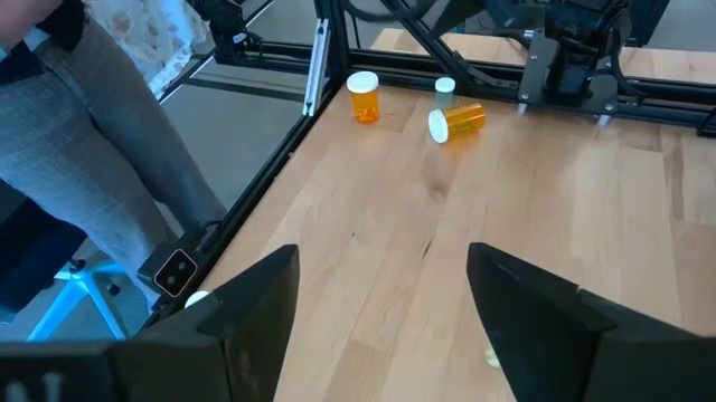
Query: Depth to the spot at (552,130), please. No need to be exact. Write numbers in words.
Result: Twenty inches
Query: Calculate the distance from the spot at (564,75) to the spot at (410,248). No need to be exact. Write numbers in words.
Result: Thirteen inches
Query: Find which of the spot at (499,63) and the spot at (487,179) lies farther from the camera.
Result: The spot at (499,63)
Query: What's the distance from my viewpoint to the spot at (493,53)? No need to be exact. Write numbers in words.
Result: Twenty-five inches
Query: What is the true 3D distance from the spot at (487,179) to the spot at (499,63)? No need to be exact. Write numbers in words.
Result: Nine inches
Query: What's the camera depth reading for the spot at (564,75)? No need to be exact. Write numbers in words.
Result: Twenty inches
